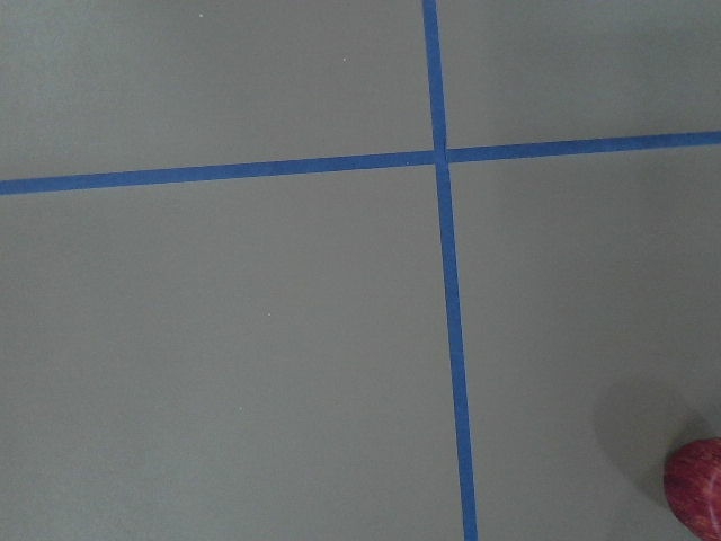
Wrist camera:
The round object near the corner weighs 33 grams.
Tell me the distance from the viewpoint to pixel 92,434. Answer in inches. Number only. 14.3
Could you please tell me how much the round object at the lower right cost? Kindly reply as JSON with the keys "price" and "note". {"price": null, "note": "The price can't be told from the photo."}
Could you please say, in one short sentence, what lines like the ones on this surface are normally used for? Lines like these are normally used to mark out or divide areas of a surface.
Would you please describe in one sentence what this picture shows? The picture shows a plain grey surface with two crossing blue lines and a round red object partly in view at the lower right.
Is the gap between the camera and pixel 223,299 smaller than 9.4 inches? no
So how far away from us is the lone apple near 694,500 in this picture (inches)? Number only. 14.0
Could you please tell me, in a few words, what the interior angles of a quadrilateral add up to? 360 degrees
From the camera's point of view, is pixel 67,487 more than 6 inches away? yes
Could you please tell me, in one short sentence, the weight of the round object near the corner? The round object weighs 33 grams.
